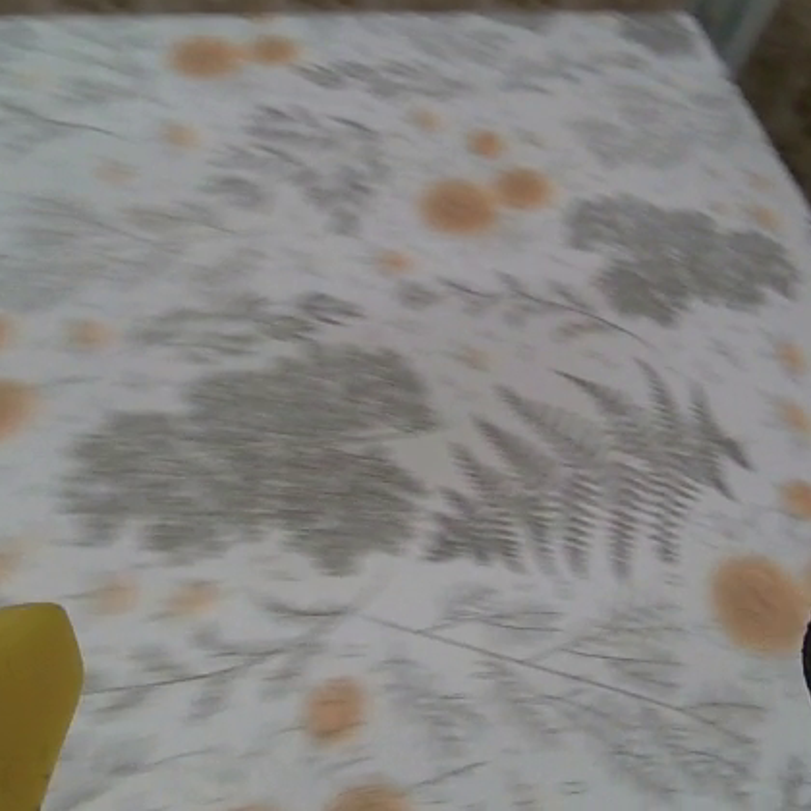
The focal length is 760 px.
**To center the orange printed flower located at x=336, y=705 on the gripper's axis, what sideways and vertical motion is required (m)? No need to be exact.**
The gripper should go 0.04 metres left and 0.16 metres down.

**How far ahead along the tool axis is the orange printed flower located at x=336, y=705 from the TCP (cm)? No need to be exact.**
Around 12 centimetres forward.

